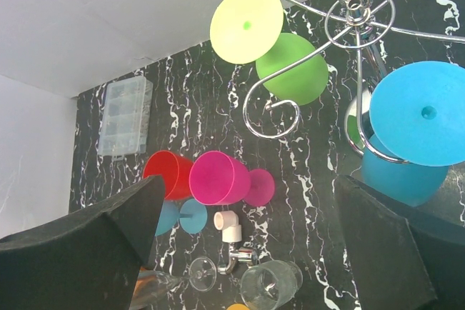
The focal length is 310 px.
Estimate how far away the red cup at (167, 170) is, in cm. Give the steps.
Physical size ≈ 9.1 cm
Edges: (166, 199), (168, 150)
Apparent size = sqrt((168 - 166)^2 + (199 - 150)^2) = 49 px
Distance = focal length * physical size / apparent size = 310 * 9.1 / 49 = 57.6 cm
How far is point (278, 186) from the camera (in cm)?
59.9
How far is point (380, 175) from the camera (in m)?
0.284
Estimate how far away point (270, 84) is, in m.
0.374
